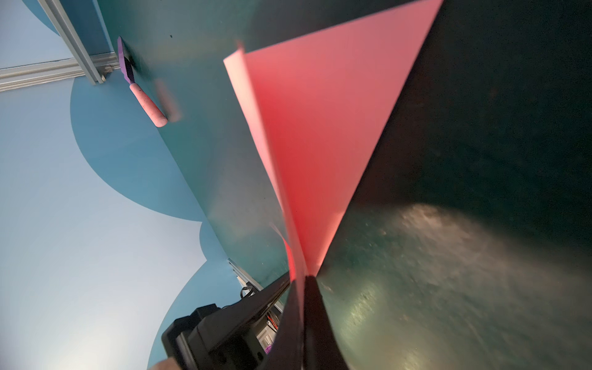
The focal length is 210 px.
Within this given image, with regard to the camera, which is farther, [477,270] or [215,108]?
[215,108]

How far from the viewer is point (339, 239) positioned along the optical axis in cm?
13.9

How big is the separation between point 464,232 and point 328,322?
5.7 cm

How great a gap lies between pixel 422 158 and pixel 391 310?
10.4 cm

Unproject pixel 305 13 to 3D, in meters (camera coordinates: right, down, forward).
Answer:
(0.003, -0.059, 0.083)

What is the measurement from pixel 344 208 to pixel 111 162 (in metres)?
0.802

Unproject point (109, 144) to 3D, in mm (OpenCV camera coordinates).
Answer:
(-588, -80, 646)

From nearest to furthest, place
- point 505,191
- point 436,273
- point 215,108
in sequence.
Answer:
point 505,191, point 436,273, point 215,108

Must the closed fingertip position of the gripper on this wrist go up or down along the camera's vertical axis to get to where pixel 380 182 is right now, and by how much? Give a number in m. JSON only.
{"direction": "up", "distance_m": 0.046}

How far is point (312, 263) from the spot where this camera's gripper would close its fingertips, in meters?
0.065

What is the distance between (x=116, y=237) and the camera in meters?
0.629

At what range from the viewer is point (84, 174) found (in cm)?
61.1

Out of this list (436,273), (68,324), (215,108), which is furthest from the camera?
(68,324)

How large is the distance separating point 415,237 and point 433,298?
0.033 meters

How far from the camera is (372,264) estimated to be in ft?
0.406

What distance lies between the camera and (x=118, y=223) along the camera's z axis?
2.087 feet

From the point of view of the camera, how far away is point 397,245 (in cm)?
10.3

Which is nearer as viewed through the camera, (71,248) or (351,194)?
(351,194)

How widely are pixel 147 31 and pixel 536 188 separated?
0.380 metres

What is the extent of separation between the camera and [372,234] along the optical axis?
0.113m

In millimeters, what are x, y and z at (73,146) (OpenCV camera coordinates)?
(-659, -68, 606)

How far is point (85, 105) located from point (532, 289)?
94.2 centimetres

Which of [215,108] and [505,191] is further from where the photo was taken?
[215,108]

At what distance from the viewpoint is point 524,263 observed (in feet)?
0.215

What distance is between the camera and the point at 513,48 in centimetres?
4.8

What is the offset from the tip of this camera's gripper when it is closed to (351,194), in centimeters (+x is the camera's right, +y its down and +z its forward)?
(2.9, -3.9, 1.6)

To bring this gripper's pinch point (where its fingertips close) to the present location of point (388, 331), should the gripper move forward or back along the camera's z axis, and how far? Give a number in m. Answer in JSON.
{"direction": "forward", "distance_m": 0.049}
